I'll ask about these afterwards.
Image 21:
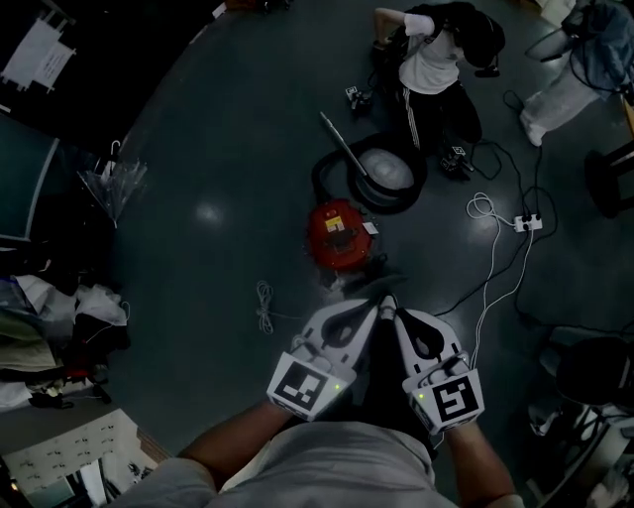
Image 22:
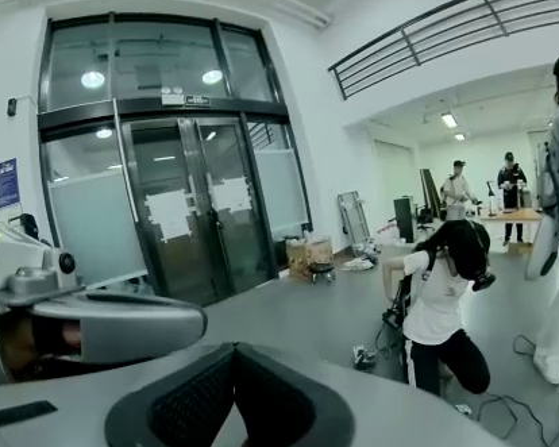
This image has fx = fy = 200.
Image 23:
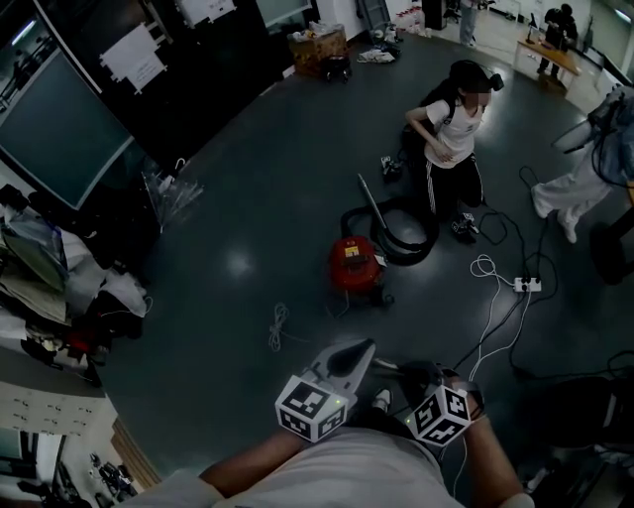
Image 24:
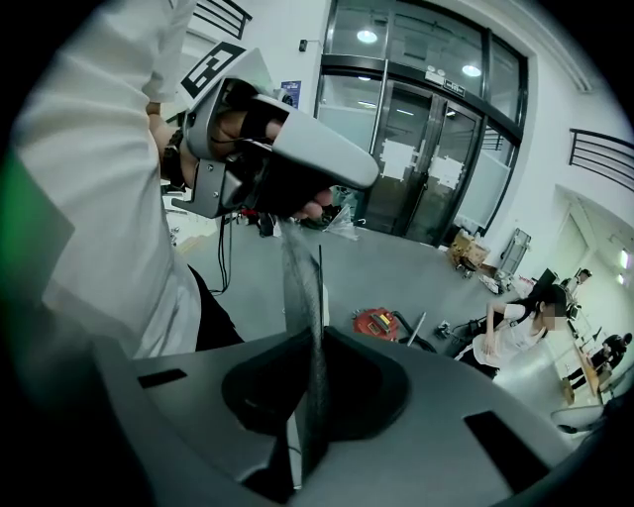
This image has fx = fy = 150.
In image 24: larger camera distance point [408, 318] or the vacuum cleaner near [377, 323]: Point [408, 318]
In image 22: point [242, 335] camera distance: 1.69m
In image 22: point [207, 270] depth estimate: 2.43m
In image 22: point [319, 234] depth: 3.21m
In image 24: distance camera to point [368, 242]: 2.31m
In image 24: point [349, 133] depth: 1.88m
